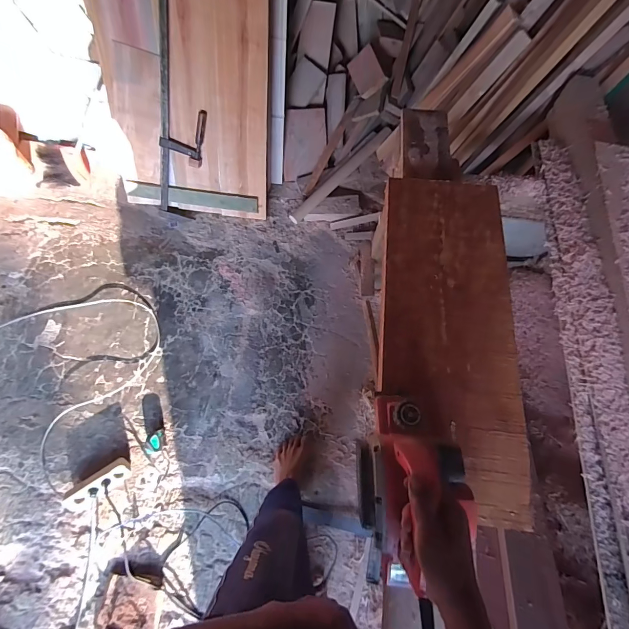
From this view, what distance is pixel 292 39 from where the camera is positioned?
57.80 inches

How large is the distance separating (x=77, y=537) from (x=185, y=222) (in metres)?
1.213

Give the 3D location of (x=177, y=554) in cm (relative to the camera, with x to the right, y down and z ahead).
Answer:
(-44.0, 76.8, 112.5)

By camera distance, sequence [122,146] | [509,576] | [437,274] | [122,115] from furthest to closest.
[122,146]
[122,115]
[509,576]
[437,274]

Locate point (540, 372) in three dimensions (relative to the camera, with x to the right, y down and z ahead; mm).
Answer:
(760, 195, 1184)

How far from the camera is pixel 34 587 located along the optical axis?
3.585 feet

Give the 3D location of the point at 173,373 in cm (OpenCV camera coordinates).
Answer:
(-53.1, 22.2, 132.7)

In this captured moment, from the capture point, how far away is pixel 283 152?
5.122 ft

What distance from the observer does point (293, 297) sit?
1445mm

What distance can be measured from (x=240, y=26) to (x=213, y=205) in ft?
2.089

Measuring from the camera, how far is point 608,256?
773 millimetres

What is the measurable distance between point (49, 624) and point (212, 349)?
3.093 feet

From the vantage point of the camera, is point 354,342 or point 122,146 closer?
point 354,342

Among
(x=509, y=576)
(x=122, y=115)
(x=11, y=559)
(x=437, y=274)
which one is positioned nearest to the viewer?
(x=437, y=274)

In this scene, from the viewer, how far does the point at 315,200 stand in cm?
154.4

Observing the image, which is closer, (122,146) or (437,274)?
(437,274)

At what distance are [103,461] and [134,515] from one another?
20.7 centimetres

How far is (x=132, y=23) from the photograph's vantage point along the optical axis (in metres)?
1.220

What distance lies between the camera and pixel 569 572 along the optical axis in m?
0.890

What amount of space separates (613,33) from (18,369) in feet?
6.924

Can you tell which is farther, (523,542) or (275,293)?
(275,293)

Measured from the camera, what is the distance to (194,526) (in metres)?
1.155

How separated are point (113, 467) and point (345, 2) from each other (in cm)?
209.6
